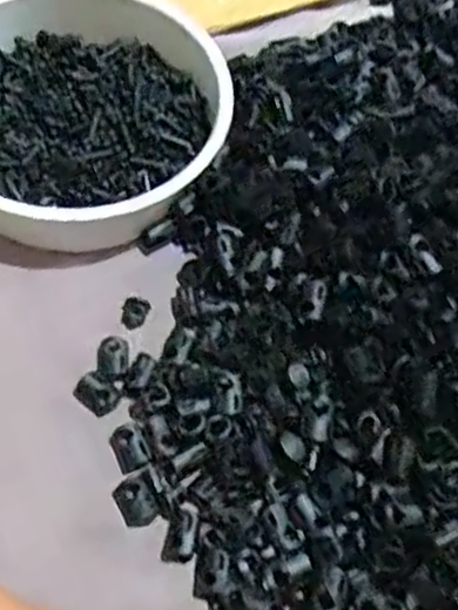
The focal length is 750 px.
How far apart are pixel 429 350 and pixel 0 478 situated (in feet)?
0.635

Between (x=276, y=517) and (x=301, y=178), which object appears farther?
(x=301, y=178)

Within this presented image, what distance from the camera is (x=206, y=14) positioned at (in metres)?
0.488

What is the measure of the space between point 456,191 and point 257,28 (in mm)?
206

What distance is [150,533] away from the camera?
0.323 meters

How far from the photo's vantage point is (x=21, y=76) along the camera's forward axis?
40.9 centimetres

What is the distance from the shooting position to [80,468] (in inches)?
13.00

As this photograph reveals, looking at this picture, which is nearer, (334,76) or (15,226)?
(15,226)

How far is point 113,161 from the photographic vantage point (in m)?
0.392

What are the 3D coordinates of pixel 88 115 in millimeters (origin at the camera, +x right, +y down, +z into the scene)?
(-76, -103, 398)

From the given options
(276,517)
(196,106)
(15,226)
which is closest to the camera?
(276,517)

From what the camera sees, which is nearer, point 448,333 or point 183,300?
point 448,333

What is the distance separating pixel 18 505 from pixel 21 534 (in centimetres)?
1.2

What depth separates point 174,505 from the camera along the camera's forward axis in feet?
1.071

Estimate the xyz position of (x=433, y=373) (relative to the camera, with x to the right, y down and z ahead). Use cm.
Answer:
(8.6, 2.9, 32.4)

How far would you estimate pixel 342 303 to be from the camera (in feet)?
1.142

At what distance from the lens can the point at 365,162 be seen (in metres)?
0.376

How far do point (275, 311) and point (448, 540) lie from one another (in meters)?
0.123

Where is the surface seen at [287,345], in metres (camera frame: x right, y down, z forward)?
(0.027, 0.019, 0.352)

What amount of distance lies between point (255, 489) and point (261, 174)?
158 mm

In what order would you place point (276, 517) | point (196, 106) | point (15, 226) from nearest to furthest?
point (276, 517) → point (15, 226) → point (196, 106)

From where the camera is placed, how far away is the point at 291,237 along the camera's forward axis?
37.1 cm

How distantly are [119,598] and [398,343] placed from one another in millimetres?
161
